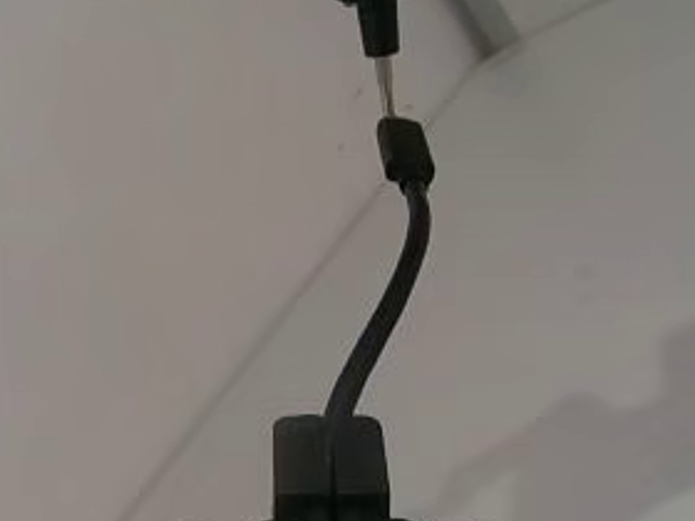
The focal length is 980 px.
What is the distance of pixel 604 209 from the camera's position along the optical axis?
586 mm

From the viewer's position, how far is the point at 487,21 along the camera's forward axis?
1.12 m

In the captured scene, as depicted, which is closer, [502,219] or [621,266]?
[621,266]

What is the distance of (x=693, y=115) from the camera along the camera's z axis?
639mm

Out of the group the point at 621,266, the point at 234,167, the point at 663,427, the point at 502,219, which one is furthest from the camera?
the point at 234,167

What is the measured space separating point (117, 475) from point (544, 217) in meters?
0.33

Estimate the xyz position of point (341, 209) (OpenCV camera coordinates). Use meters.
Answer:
(-0.007, -0.046, 0.934)

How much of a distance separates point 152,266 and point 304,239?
186 mm

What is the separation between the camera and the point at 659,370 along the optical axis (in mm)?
409

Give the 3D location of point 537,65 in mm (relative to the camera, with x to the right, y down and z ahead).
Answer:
(179, -183, 969)

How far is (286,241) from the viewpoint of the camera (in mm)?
863

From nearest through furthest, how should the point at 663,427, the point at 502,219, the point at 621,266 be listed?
the point at 663,427 → the point at 621,266 → the point at 502,219

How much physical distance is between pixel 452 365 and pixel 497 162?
0.30 m

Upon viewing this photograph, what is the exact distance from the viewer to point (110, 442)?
0.66m

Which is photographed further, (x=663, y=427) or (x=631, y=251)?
(x=631, y=251)

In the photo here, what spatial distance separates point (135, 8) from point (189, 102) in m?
0.08

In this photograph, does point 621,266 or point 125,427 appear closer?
point 621,266

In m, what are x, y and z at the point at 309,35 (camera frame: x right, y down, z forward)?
(-0.038, -0.211, 0.960)

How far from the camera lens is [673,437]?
1.205 feet

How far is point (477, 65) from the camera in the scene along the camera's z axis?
112.5 centimetres

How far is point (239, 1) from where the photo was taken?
88.8 centimetres

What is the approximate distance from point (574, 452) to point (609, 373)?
0.169 feet

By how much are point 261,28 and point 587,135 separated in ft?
1.09
